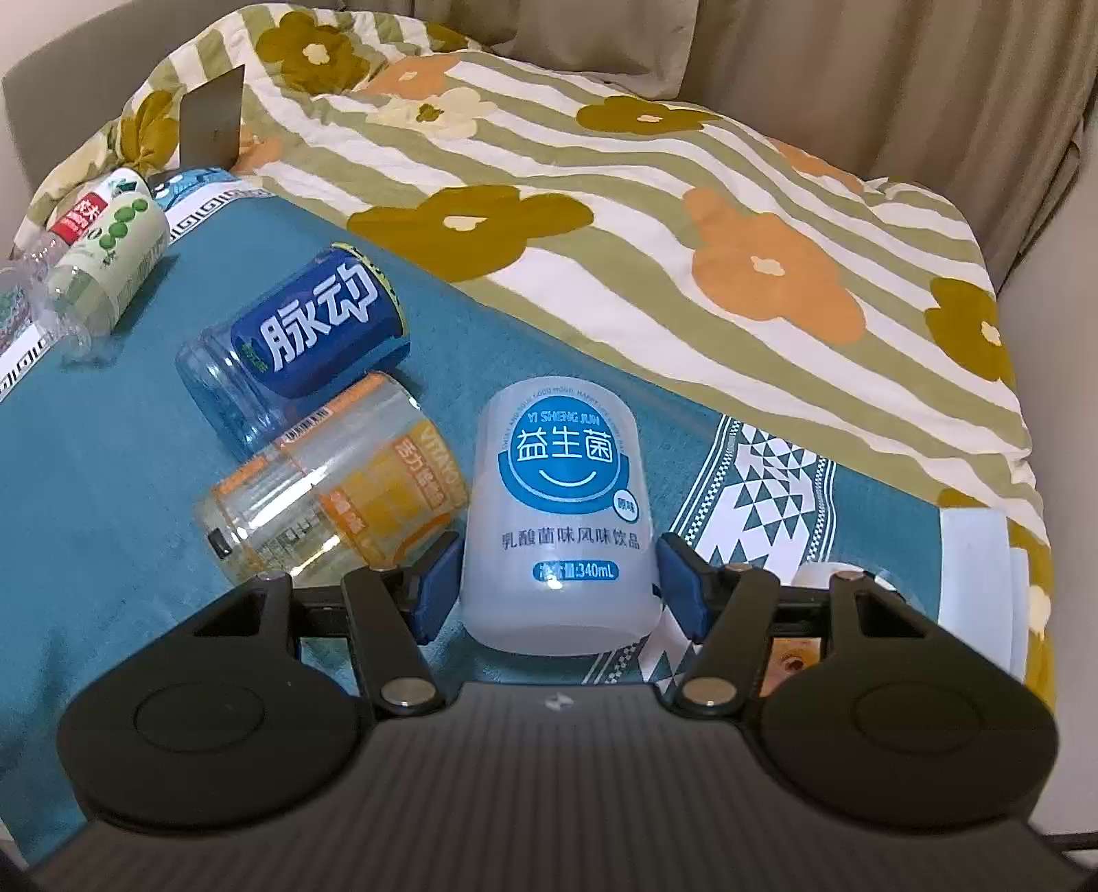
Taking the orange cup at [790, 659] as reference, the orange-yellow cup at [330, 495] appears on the left side in the photo.
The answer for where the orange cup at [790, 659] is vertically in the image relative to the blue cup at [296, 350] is down.
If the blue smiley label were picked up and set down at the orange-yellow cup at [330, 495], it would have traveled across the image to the left.
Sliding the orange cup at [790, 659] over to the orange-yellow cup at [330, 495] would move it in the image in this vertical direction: up.
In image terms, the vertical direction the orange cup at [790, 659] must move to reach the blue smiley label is up.
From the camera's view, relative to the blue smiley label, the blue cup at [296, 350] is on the left.
